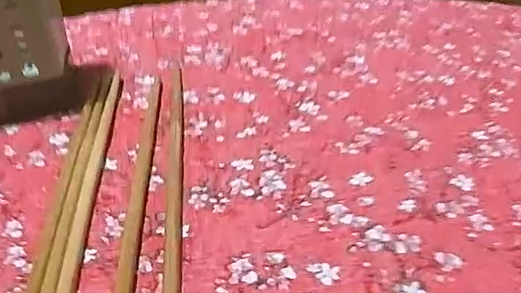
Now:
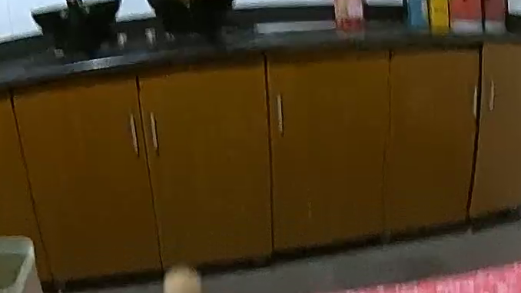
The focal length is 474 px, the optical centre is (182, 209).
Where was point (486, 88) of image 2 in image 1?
out of view
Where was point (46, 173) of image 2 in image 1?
out of view
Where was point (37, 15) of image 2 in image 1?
out of view
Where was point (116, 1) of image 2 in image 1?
out of view
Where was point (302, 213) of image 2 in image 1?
hidden
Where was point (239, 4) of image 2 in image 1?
out of view
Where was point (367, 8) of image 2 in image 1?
out of view
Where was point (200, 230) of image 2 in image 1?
hidden
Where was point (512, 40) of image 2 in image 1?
out of view
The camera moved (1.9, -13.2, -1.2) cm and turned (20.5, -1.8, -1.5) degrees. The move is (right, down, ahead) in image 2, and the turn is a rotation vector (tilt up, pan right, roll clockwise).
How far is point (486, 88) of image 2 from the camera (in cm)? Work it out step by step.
In image 1: out of view, so can't triangulate
Estimated depth ≈ 137.1 cm
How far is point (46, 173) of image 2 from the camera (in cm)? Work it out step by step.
In image 1: out of view, so can't triangulate
Estimated depth ≈ 139.6 cm
